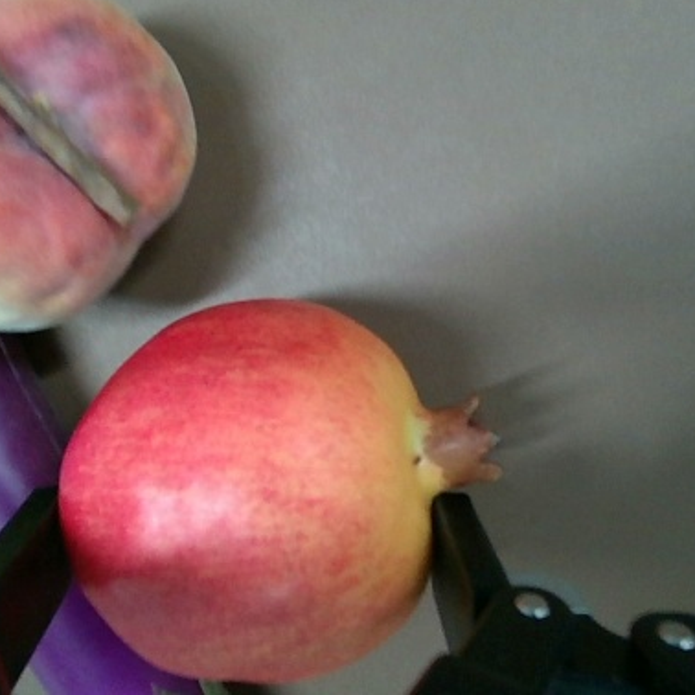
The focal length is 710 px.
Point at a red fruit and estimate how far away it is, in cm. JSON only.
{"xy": [252, 475], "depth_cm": 12.5}
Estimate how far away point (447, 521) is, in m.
0.136
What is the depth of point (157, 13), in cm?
20.2
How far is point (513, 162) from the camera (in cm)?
18.0
